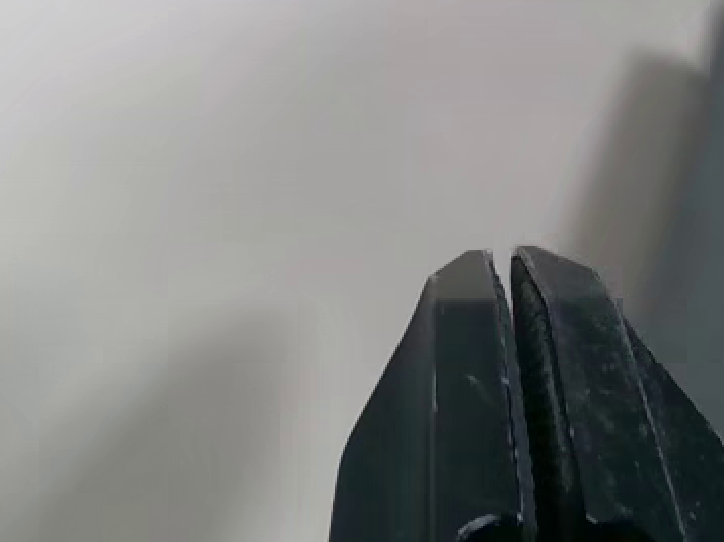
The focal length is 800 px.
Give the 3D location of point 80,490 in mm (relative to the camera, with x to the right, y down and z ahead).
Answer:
(-50, 39, 149)

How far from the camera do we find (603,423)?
6.4 centimetres

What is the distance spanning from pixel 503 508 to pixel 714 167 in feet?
0.38

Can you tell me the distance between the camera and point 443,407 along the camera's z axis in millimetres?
66

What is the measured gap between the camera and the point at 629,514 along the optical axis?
5.8 centimetres

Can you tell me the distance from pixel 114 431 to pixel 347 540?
0.10 metres

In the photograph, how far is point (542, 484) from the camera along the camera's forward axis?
64 millimetres

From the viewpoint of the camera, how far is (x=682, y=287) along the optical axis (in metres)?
0.14

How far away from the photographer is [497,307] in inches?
3.04

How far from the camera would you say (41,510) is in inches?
5.82

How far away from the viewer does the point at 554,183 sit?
181mm

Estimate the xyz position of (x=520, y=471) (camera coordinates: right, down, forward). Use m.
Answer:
(0.012, 0.016, 0.062)

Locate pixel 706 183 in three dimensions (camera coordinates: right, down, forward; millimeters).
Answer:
(68, -17, 151)

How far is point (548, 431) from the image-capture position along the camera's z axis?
0.215ft

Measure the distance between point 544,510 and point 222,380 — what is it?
10.2 cm
